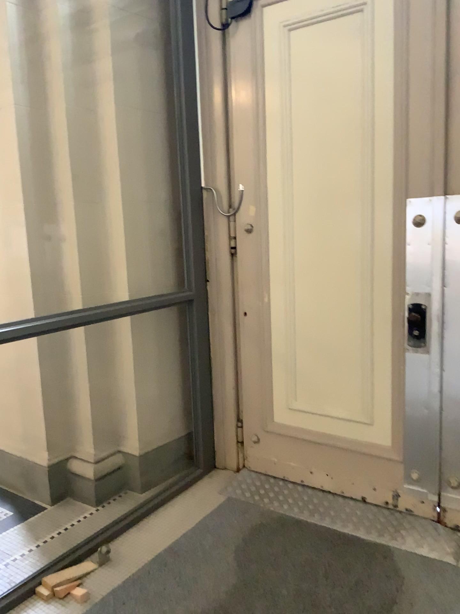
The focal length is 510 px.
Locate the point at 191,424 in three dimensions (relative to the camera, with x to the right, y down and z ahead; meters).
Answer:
(-0.25, 0.75, 3.23)

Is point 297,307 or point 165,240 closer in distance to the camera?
point 297,307

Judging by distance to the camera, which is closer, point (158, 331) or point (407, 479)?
point (407, 479)

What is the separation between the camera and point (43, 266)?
2898 mm

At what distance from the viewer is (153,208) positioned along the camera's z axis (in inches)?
119

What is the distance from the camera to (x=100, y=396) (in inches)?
118

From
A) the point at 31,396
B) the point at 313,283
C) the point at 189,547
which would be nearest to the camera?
the point at 189,547

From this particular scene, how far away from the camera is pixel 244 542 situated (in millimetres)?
2494

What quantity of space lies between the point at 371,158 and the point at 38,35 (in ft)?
6.19

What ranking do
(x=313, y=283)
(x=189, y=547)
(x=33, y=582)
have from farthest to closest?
(x=313, y=283) → (x=189, y=547) → (x=33, y=582)

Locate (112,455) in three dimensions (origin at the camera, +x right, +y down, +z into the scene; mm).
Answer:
(-700, 890, 3031)

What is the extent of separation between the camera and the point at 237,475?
3.15 metres

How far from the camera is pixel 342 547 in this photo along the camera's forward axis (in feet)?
7.95

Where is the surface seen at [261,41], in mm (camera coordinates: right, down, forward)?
(161, -1411, 2736)

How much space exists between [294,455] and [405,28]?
2.26 meters

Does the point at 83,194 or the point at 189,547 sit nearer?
the point at 189,547

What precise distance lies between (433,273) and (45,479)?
2380 mm

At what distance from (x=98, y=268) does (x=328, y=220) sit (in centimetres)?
133

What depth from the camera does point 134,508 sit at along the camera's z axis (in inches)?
112

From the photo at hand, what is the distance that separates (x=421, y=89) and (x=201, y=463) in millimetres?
2408

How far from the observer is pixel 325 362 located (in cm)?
280

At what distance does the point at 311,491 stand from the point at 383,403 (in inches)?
27.0

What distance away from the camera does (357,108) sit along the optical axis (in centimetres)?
251
